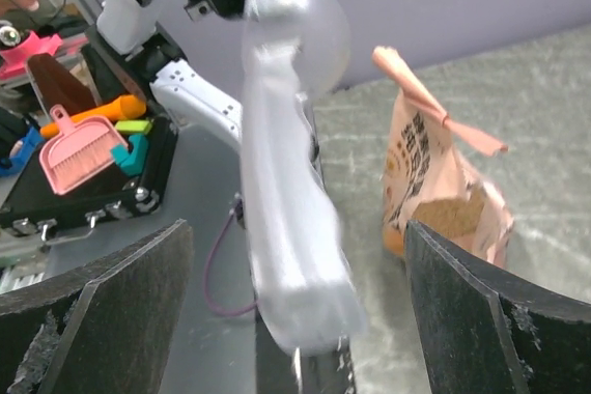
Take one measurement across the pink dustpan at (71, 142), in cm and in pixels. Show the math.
Real size ≈ 14.0 cm
Opposite edges: (40, 163), (106, 119)
Apparent size = √((106 − 40)² + (163 − 119)²) = 79 px
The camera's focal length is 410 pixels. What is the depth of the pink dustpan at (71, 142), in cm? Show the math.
Distance from the camera = focal length × real size / apparent size = 410 × 14.0 / 79 = 72.7 cm
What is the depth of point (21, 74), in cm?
119.7
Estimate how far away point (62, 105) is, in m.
0.815
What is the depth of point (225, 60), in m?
0.778
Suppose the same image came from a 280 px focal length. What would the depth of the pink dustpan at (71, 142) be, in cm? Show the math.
Distance from the camera = focal length × real size / apparent size = 280 × 14.0 / 79 = 49.6 cm
